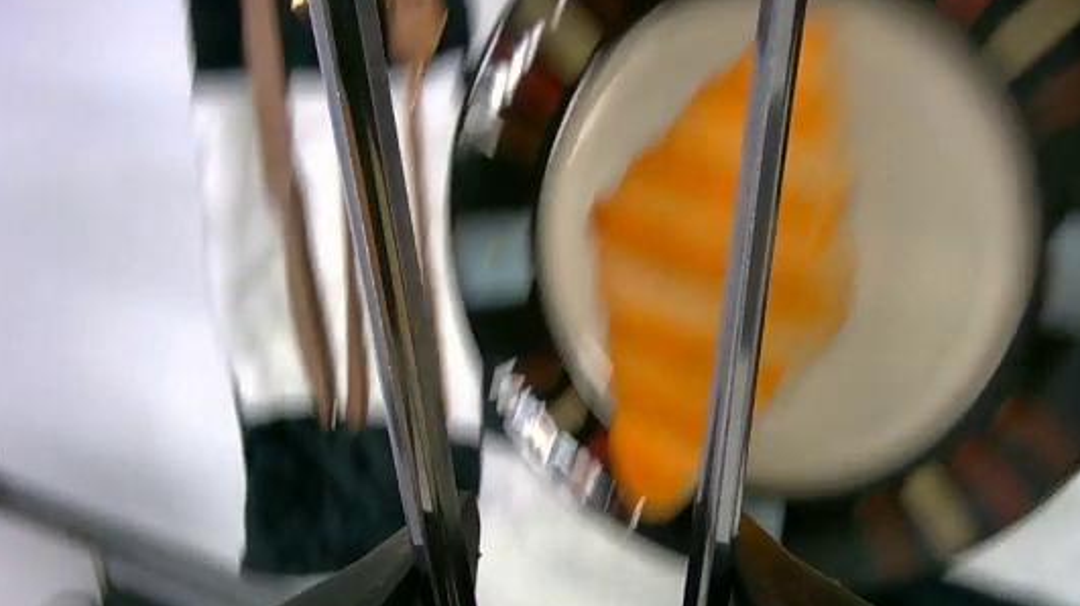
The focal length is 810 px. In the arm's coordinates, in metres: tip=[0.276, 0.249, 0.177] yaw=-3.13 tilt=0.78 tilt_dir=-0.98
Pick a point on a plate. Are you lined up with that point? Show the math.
Plate: at (1009, 104)
Spot straight below the gripper: (770, 387)
Gap right in the picture: about 0.058 m
Gap up in the picture: about 0.079 m
Picture right, in the arm's axes = (cos(yaw), sin(yaw)) = (cos(-3.13), sin(-3.13)) = (-1.000, -0.012)
Picture up, in the arm's axes = (-sin(yaw), cos(yaw)) = (0.012, -1.000)
Move = gap right * picture right + gap up * picture up = 0.058 * (-1.000, -0.012) + 0.079 * (0.012, -1.000) = (-0.057, -0.080) m
New position = tip + move = (0.276, 0.249) + (-0.057, -0.080) = (0.219, 0.169) m
Distance to move = sqrt((-0.057)^2 + (-0.080)^2) = 0.098 m
Lined up (within 0.02 m)? 0.098 >= 0.02, so no
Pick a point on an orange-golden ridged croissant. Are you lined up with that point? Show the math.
Orange-golden ridged croissant: at (662, 226)
Spot straight below the gripper: (770, 387)
Gap right in the picture: about -0.023 m
Gap up in the picture: about 0.048 m
Picture right, in the arm's axes = (cos(yaw), sin(yaw)) = (cos(-3.13), sin(-3.13)) = (-1.000, -0.012)
Picture up, in the arm's axes = (-sin(yaw), cos(yaw)) = (0.012, -1.000)
Move = gap right * picture right + gap up * picture up = -0.023 * (-1.000, -0.012) + 0.048 * (0.012, -1.000) = (0.024, -0.048) m
New position = tip + move = (0.276, 0.249) + (0.024, -0.048) = (0.300, 0.201) m
Distance to move = sqrt(0.024^2 + (-0.048)^2) = 0.054 m
Lined up (within 0.02 m)? 0.054 >= 0.02, so no
